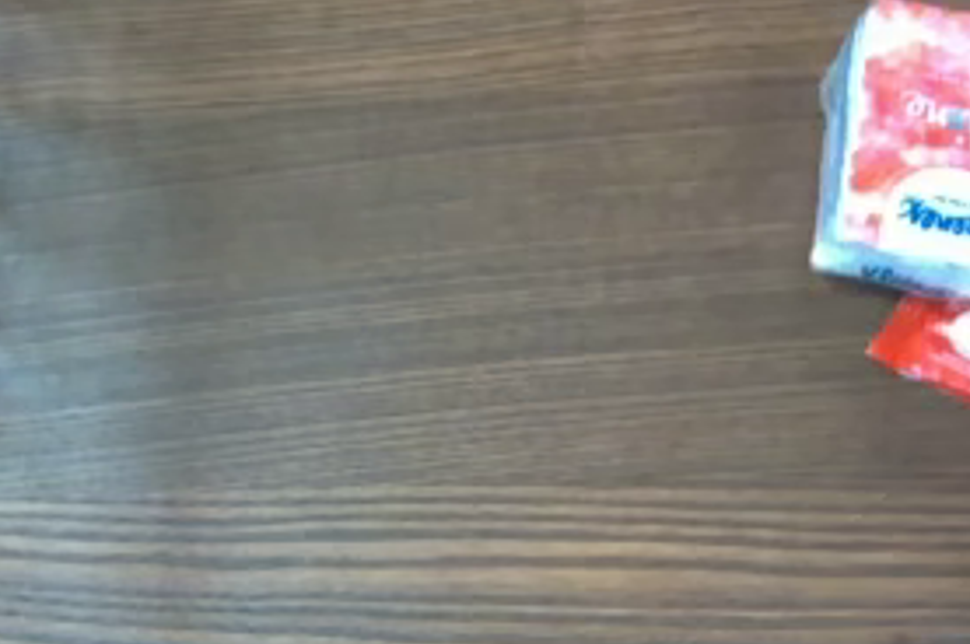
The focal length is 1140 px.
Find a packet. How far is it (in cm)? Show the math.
Pixel: (947, 82)
Edges: (928, 292), (951, 13)
Size in the image = sqrt((951 - 928)**2 + (292 - 13)**2) = 280 px
Real size ~ 7.5 cm
Depth = focal length * real size / size in the image = 1140 * 7.5 / 280 = 30.5 cm
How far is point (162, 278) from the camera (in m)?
0.352
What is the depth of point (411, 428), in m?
0.334
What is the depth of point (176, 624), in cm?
33.5
